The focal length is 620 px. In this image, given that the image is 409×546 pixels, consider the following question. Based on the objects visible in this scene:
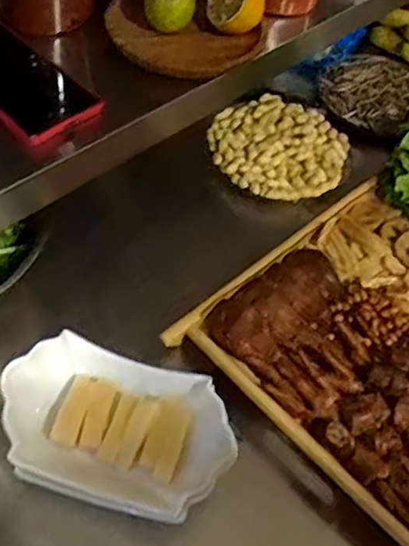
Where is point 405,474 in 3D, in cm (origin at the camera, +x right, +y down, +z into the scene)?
(16.8, 16.9, 54.1)

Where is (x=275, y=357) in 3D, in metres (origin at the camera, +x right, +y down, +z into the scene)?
(0.066, 0.080, 0.597)

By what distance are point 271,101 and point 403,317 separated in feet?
1.12

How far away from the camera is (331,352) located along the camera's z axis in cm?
60.6

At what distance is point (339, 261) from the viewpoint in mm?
674

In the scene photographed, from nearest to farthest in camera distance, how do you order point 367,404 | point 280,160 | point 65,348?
point 65,348 < point 367,404 < point 280,160

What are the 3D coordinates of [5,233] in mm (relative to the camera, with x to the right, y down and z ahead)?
(-197, -39, 599)

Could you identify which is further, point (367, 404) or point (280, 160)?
point (280, 160)

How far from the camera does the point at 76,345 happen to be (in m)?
0.53

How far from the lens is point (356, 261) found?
0.67 meters

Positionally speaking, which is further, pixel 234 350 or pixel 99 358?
pixel 234 350

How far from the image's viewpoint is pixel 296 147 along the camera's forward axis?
763mm

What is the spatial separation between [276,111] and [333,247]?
21.7 centimetres

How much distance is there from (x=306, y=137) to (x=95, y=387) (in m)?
0.42

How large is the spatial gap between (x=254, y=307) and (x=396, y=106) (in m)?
0.40

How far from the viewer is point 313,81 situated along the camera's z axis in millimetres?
865

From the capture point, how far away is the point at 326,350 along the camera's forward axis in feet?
1.99

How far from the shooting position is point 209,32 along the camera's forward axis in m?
0.55

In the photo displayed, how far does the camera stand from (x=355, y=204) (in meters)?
0.74

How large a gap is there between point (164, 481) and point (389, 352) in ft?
0.83

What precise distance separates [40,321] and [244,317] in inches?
10.05

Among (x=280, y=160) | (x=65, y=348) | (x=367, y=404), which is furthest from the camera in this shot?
(x=280, y=160)

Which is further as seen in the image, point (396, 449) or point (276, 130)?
point (276, 130)
